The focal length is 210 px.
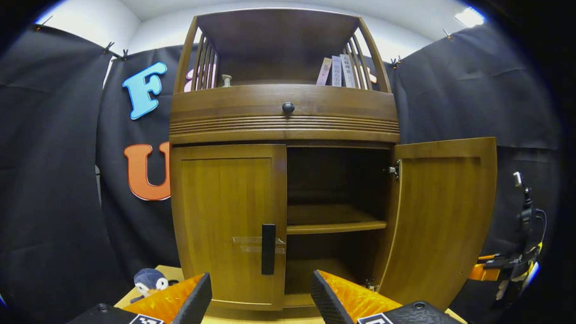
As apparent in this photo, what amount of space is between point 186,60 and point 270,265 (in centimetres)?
67.9

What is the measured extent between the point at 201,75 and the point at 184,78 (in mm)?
159

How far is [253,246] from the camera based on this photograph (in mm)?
438

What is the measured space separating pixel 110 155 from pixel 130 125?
0.635 feet

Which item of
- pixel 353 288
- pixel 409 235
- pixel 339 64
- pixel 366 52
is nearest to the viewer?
pixel 353 288

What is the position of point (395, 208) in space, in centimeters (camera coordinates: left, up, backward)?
(-26.7, -11.9, -43.9)

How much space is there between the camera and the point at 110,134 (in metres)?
0.694

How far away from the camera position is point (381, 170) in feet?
1.721

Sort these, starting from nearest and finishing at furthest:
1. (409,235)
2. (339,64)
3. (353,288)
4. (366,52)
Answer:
1. (353,288)
2. (409,235)
3. (339,64)
4. (366,52)

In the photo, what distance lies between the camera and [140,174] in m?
0.749

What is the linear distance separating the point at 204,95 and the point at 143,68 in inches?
30.42

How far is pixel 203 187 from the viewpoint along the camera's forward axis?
0.428 meters

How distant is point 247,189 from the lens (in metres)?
0.437

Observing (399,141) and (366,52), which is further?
(366,52)

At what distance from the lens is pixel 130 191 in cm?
72.7

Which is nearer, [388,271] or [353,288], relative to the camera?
[353,288]

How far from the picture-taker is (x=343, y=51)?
723 mm

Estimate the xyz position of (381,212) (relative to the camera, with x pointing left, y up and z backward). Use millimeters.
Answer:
(-262, -148, -500)

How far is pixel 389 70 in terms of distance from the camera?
116.0cm

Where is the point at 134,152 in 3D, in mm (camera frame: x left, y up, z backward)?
(702, 76, -747)

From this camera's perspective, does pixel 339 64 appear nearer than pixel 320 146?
No

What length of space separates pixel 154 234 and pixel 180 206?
1.840 ft

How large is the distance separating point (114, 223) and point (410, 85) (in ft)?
6.311
